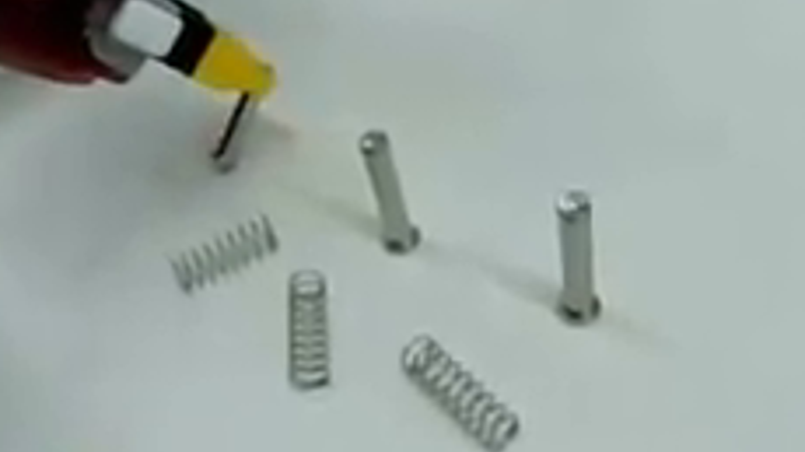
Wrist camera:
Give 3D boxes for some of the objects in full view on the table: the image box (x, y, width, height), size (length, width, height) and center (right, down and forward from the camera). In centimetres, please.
metal bolt: [556, 189, 46, 137], [1.2, 0.9, 5.7], [6.3, 1.6, 26.2] cm

